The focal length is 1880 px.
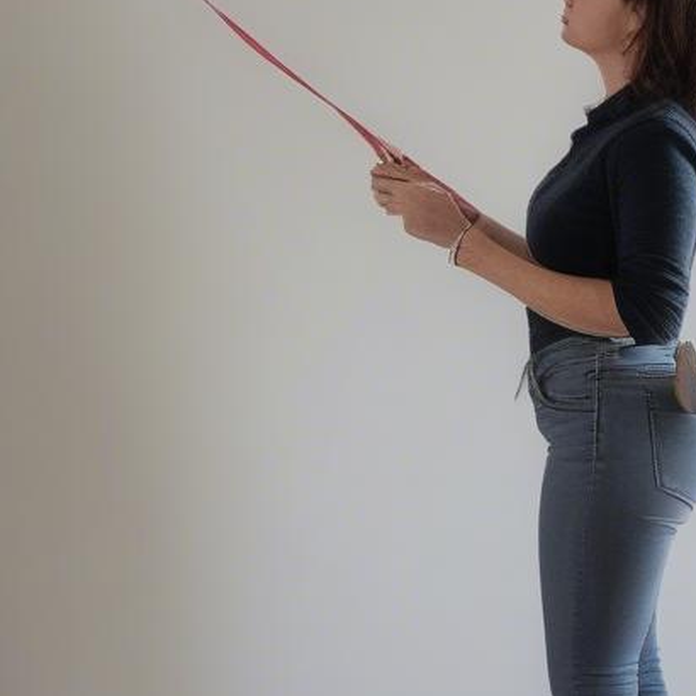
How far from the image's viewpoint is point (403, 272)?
3.18 m

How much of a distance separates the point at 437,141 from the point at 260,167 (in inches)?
11.7

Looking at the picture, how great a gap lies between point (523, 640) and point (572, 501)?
0.82 meters

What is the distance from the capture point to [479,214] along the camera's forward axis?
2.73m

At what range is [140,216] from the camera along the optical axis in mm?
3124

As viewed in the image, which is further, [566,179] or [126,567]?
[126,567]

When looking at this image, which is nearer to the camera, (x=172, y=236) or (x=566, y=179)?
(x=566, y=179)

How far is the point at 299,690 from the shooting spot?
320cm

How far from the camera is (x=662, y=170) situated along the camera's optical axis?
238 cm

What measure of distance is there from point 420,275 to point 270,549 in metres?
0.52

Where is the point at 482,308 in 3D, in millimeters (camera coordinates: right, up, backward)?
(225, 68, -3202)

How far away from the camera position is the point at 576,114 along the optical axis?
3.19 metres

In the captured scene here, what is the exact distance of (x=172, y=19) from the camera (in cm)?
311

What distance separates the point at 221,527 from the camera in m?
3.18

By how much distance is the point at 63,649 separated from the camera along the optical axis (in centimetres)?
315

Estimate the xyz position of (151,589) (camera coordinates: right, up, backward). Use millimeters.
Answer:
(-330, -408, -3167)

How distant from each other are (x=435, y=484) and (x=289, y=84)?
72 cm

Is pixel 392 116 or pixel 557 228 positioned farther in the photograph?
pixel 392 116

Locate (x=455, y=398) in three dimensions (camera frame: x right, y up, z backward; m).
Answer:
(0.18, -0.08, -3.21)

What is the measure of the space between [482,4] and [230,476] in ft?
2.94

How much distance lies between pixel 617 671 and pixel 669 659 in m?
0.79
